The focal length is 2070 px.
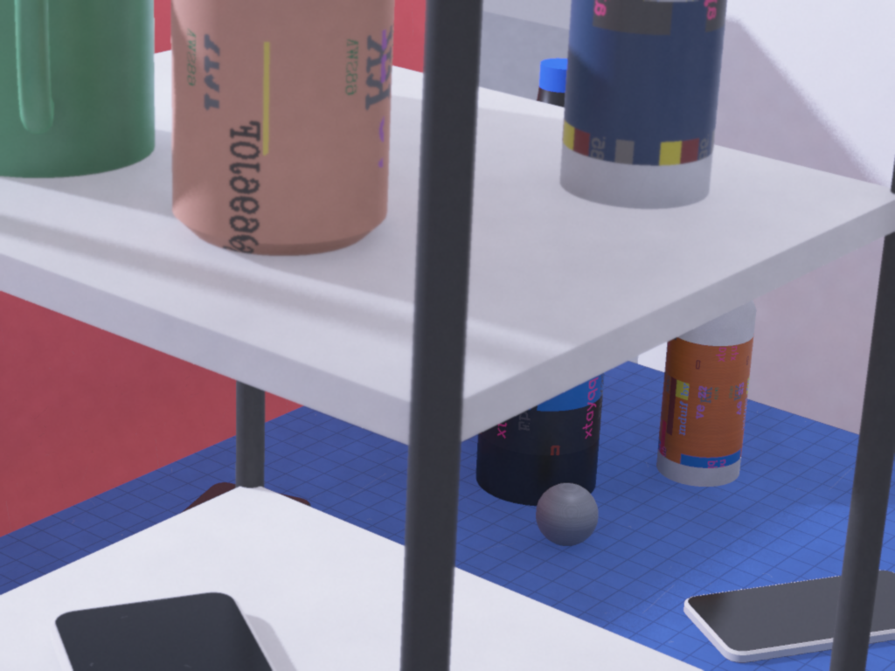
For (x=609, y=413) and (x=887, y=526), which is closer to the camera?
(x=887, y=526)

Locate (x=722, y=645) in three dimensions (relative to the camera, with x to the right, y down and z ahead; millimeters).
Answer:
(171, 193, 1288)

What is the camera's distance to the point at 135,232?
64.2cm

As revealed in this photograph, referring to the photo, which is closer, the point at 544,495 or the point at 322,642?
the point at 322,642

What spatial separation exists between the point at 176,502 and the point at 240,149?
87.1cm

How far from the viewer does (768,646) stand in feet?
4.22

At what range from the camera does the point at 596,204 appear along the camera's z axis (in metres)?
0.69

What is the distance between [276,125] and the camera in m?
0.61

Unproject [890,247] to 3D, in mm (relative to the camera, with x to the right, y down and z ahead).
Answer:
(154, -30, 719)

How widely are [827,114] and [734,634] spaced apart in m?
0.68

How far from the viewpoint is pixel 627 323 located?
0.59m

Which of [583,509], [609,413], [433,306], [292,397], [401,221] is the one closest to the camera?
[433,306]

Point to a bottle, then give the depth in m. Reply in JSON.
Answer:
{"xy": [706, 400], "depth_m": 1.490}

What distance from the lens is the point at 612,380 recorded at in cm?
169.5

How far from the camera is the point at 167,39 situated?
148.2 cm

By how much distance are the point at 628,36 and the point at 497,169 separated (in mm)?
79

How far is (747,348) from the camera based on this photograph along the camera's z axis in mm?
1488

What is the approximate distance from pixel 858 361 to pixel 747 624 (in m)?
0.63
